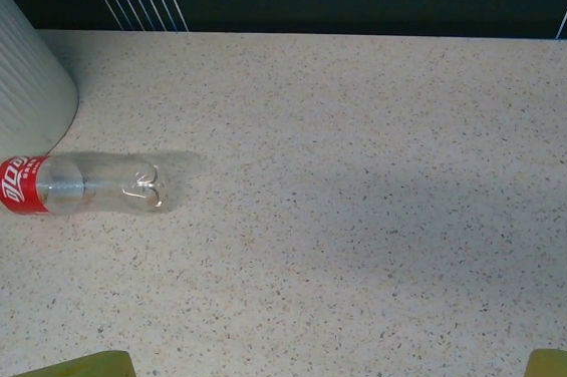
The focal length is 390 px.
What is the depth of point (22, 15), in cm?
44.0
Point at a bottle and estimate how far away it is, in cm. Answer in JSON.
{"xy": [63, 184], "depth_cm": 37.9}
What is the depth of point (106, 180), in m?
0.375
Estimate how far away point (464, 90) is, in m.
0.441
